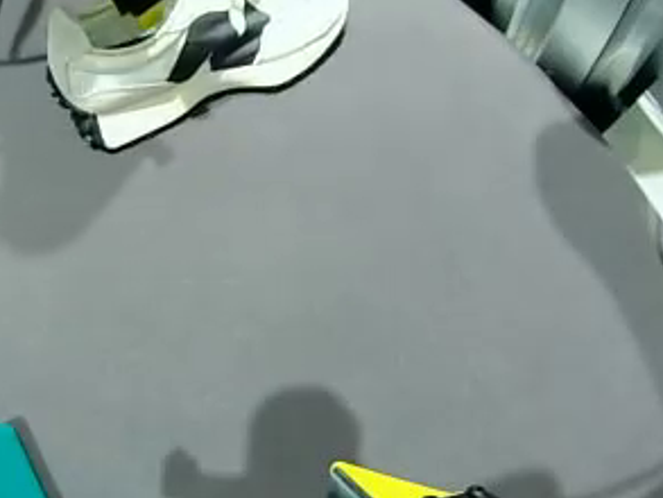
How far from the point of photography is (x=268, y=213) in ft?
1.19

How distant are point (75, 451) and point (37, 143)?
0.900ft

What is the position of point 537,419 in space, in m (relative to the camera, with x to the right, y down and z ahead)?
(0.167, 0.120, 0.330)

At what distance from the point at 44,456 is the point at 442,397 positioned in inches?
11.22

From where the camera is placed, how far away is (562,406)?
1.107 ft

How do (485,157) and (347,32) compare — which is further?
(347,32)

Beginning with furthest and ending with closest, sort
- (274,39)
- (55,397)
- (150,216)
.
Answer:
(274,39), (150,216), (55,397)

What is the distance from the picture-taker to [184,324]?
319 millimetres

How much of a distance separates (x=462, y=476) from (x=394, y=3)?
47.1 cm

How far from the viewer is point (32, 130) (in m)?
0.37

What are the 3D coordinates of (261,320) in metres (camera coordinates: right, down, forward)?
(-0.048, 0.049, 0.329)

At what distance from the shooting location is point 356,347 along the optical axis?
0.33m

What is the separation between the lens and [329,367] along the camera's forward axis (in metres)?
0.32

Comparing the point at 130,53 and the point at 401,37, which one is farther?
the point at 401,37

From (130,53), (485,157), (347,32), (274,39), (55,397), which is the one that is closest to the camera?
(55,397)

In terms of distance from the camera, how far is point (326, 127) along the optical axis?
406mm

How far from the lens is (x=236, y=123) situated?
39.6 centimetres

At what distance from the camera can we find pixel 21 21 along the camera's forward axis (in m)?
0.44

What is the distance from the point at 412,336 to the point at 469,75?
0.28 m

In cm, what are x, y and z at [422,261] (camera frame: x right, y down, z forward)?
(7.0, 0.8, 36.6)

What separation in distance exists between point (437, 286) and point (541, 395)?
12.1 centimetres

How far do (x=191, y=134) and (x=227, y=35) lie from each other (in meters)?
0.09

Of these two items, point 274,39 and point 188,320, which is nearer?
point 188,320
